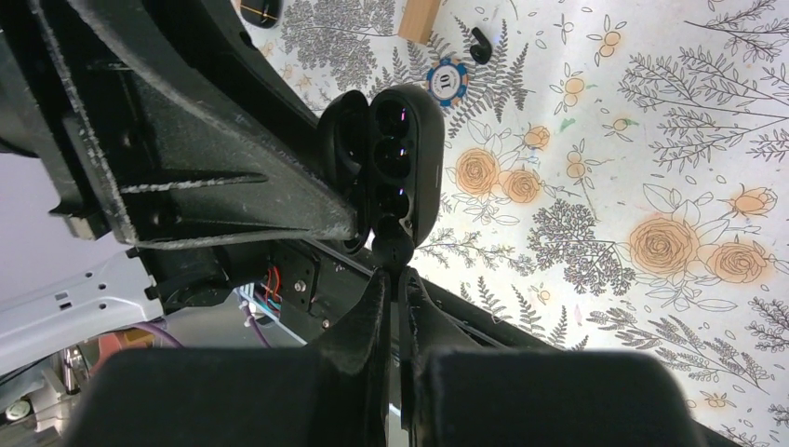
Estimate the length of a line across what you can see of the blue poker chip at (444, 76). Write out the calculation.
Real span ≈ 3.9 cm
Endpoints: (433, 64), (462, 96)
Span in the image = √((462 − 433)² + (96 − 64)²) = 43 px
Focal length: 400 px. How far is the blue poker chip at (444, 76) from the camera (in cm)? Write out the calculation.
Distance = focal length × real span / span in the image = 400 × 3.9 / 43 = 36.3 cm
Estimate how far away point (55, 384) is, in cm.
107.2
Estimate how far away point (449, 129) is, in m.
0.35
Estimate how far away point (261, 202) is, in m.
0.15
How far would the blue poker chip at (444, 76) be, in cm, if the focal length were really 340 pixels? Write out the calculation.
Distance = focal length × real span / span in the image = 340 × 3.9 / 43 = 30.8 cm
